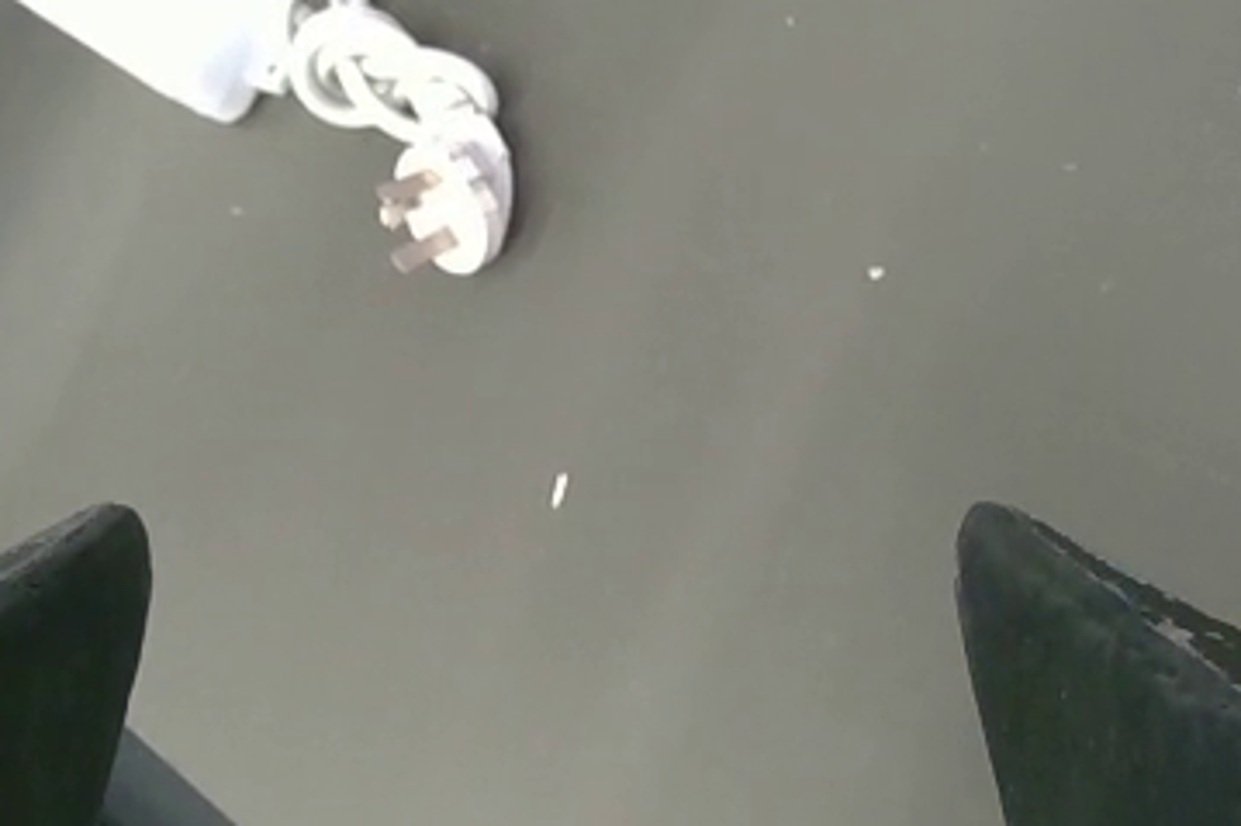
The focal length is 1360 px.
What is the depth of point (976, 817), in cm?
26.1
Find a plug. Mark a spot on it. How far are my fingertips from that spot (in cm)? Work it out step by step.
Where the fingertips would meet: at (549, 531), depth ≈ 14.9 cm
Plug: at (451, 195), depth ≈ 33.0 cm
Ahead = object depth − fingertip depth = 33.0 − 14.9 = 18.1 cm
Right of the fingertips ≈ -2.8 cm
Down from the fingertips ≈ -5.7 cm
Straight-line distance = √(ahead² + right² + down²) = √(18.1² + (-2.8)² + (-5.7)²) = 19.2 cm
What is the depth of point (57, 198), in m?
0.442
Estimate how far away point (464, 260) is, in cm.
33.7
